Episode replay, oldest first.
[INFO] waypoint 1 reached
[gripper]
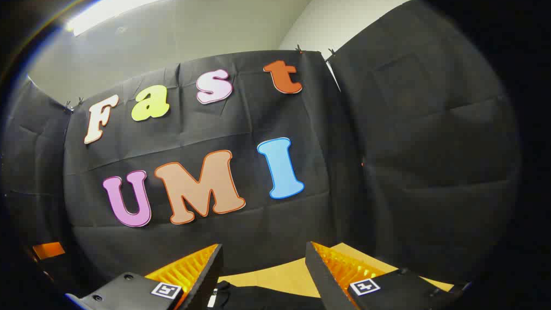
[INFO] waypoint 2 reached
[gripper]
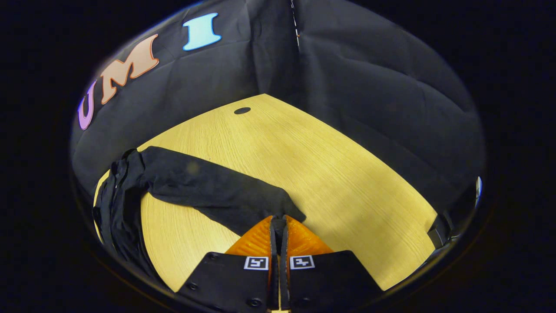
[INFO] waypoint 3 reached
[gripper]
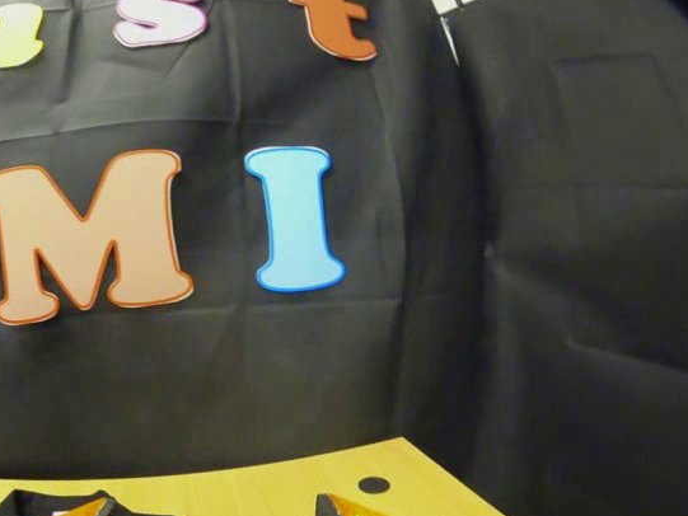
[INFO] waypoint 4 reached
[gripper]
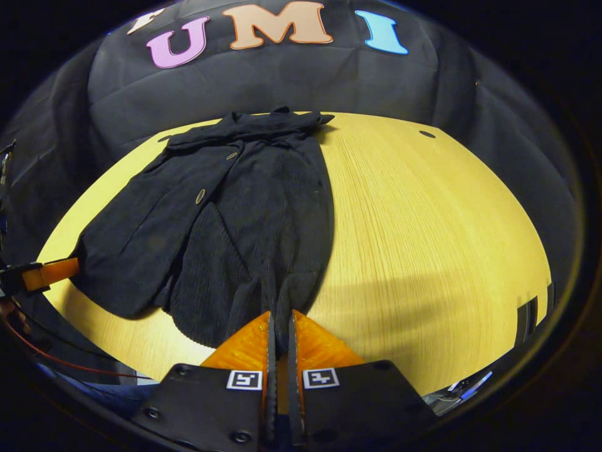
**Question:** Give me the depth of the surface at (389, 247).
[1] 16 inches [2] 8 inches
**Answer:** 2

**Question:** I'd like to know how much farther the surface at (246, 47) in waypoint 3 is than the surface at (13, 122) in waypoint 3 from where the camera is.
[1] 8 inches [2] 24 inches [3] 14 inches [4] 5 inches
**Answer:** 1

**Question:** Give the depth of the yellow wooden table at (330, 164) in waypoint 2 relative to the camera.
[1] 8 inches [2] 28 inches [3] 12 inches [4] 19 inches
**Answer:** 1

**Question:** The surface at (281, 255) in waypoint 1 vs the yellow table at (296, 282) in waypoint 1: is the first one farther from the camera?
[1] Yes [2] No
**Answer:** 1

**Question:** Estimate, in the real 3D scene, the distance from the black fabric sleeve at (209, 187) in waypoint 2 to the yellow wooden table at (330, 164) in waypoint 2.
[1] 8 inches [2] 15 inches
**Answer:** 1

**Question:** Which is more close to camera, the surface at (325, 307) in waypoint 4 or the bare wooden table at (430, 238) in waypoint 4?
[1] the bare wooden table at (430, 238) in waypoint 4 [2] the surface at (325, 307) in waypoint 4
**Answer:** 2

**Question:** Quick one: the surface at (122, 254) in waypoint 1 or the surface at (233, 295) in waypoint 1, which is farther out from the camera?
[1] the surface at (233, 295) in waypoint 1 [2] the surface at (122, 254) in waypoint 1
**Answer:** 2

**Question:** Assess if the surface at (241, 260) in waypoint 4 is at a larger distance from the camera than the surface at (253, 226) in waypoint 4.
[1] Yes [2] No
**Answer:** 2

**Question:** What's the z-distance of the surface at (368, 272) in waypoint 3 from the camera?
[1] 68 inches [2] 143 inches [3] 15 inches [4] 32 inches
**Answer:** 4

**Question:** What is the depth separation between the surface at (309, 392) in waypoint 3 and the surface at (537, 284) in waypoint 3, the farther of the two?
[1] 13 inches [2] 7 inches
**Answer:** 2

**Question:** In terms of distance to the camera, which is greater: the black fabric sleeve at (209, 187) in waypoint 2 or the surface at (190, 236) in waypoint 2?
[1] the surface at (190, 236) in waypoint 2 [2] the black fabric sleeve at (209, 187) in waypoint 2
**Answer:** 2

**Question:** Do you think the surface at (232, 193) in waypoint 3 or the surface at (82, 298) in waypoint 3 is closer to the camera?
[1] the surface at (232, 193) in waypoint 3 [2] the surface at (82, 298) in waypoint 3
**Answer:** 2

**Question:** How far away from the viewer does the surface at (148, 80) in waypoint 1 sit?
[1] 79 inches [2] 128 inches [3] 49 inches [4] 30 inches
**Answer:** 4

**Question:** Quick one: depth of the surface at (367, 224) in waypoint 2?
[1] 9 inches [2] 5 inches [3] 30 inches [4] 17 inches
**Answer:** 2

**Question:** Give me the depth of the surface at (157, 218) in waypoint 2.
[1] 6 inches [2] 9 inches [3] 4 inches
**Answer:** 1

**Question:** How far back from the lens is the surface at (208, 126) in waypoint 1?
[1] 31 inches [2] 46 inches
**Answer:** 1

